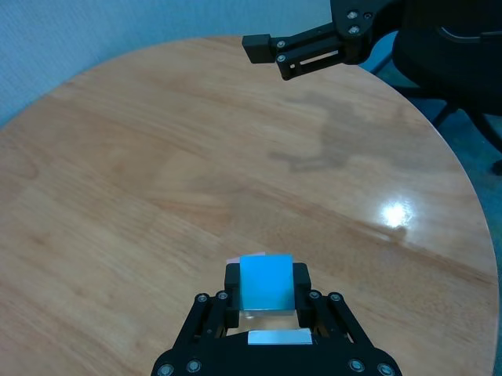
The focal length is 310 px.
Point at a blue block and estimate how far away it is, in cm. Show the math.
Position in the image: (267, 286)
Opposite edges: (266, 255), (267, 310)
Size in the image = √((267 - 266)² + (310 - 255)²) = 55 px
Physical size ≈ 2.9 cm
Distance from the camera = focal length · physical size / size in the image = 310 · 2.9 / 55 = 16.3 cm
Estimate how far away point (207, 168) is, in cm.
35.1
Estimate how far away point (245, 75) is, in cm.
42.3
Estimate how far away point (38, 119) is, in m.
0.42
